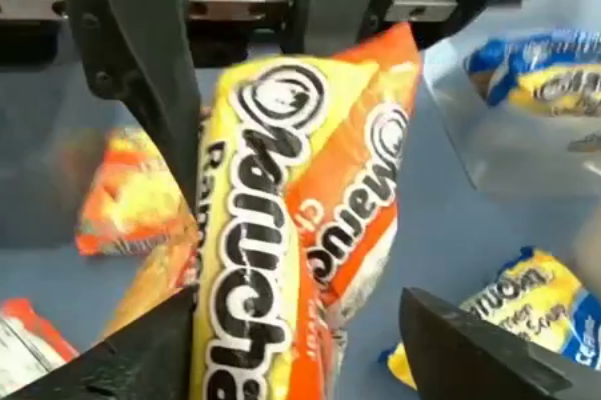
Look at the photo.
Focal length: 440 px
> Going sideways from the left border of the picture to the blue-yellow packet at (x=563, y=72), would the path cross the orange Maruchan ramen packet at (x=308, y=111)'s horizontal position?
yes
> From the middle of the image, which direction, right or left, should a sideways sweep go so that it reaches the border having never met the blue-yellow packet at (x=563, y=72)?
left
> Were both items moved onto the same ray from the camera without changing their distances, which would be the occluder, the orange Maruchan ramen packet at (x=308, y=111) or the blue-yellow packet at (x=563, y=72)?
the orange Maruchan ramen packet
